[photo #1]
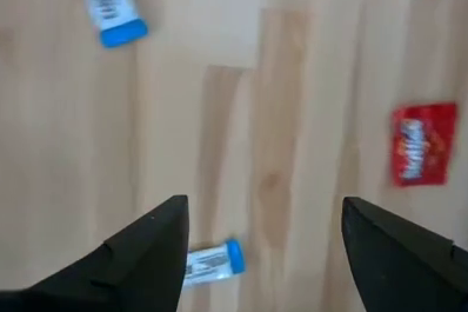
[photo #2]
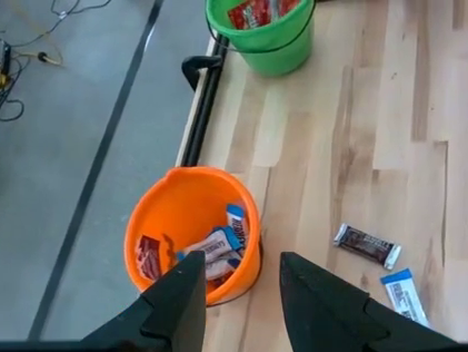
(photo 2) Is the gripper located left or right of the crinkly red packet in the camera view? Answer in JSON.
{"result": "right"}
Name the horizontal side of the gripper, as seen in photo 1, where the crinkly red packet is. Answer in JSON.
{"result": "right"}
